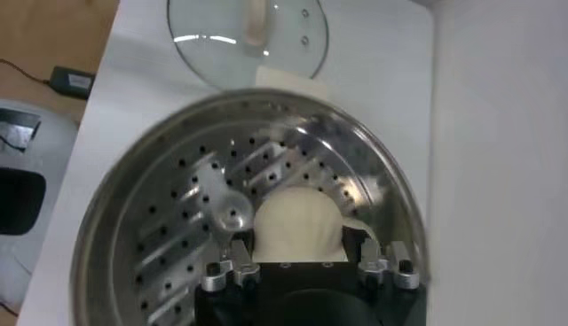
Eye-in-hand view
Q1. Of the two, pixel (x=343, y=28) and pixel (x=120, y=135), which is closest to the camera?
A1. Pixel (x=120, y=135).

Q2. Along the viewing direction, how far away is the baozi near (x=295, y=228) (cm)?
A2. Roughly 21.3 cm.

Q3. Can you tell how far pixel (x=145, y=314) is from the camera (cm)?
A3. Roughly 26.4 cm.

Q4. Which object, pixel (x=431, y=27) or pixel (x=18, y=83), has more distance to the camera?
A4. Pixel (x=18, y=83).

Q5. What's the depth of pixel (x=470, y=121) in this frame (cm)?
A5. Roughly 51.2 cm.

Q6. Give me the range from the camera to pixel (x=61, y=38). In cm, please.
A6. Roughly 106.1 cm.

